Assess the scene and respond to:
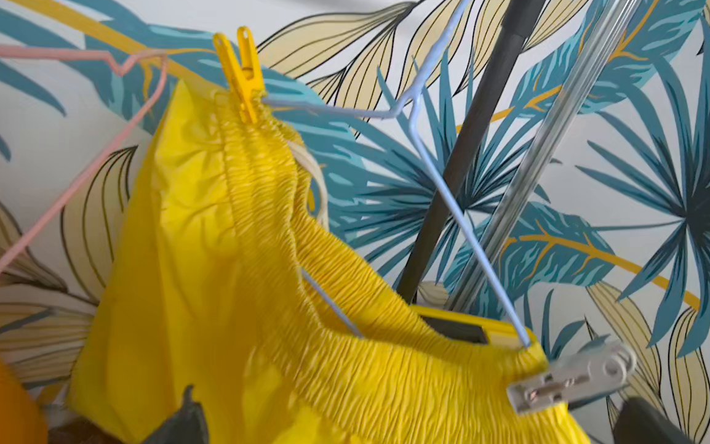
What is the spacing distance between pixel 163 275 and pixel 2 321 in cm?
28.4

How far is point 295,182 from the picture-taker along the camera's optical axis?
0.284 meters

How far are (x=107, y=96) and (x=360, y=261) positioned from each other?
0.286m

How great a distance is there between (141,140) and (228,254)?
218 mm

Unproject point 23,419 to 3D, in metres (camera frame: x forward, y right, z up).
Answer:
(0.436, -0.294, -0.163)

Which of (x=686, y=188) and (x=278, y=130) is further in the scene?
(x=686, y=188)

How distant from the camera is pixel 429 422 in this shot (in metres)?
0.218

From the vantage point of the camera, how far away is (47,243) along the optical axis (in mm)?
463

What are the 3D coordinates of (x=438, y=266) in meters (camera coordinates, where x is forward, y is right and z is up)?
(0.824, 0.173, -0.081)

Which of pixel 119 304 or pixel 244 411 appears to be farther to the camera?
pixel 119 304

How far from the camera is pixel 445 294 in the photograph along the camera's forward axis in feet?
2.923

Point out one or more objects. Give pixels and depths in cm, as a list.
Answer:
- glossy yellow plastic clothespin [241, 72]: 26.5 cm
- pale translucent plastic clothespin [571, 380]: 17.2 cm

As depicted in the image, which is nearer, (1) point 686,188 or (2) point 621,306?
(1) point 686,188

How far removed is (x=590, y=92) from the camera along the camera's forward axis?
25.55 inches

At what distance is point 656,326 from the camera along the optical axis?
57.8 centimetres

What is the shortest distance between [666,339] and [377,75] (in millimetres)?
547

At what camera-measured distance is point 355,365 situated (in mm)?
225

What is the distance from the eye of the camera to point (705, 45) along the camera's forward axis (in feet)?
1.642
